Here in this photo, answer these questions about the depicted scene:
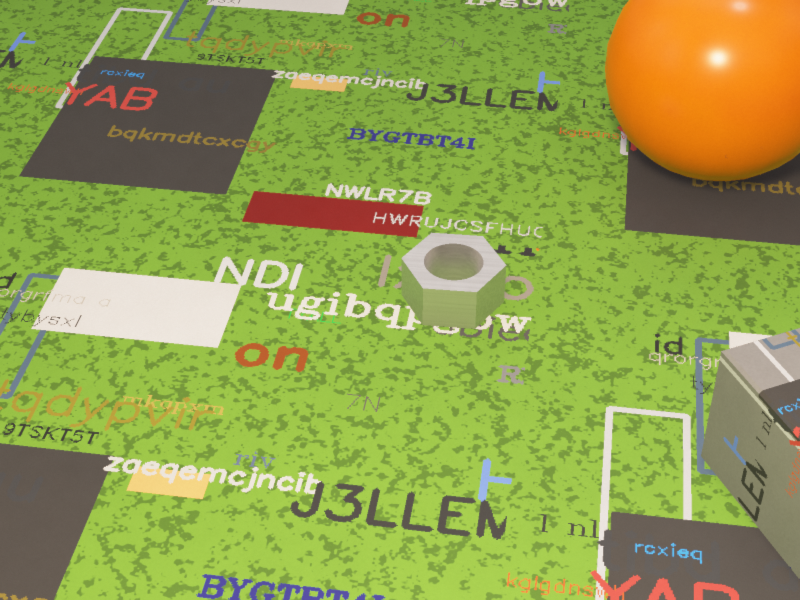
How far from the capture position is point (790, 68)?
40.8 cm

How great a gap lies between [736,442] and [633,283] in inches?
3.31

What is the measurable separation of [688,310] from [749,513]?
0.257 feet

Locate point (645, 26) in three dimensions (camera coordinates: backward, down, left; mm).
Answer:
(-420, -81, -73)

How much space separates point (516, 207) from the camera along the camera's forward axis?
0.440 m

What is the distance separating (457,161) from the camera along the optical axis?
0.460 m

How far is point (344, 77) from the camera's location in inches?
19.72

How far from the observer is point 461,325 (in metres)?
0.395

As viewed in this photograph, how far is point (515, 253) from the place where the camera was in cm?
42.2

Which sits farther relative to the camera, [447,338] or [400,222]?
[400,222]

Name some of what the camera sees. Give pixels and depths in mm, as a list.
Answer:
- nut [453,295]: 388 mm

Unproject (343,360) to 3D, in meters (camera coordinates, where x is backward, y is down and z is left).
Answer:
(-0.385, 0.017, 0.015)

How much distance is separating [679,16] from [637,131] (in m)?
0.038

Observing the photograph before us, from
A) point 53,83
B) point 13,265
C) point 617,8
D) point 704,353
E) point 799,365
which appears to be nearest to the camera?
point 799,365

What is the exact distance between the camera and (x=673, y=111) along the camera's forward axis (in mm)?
416

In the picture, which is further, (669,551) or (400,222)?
(400,222)

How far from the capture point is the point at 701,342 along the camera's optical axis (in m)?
0.391

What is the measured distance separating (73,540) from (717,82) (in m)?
0.220
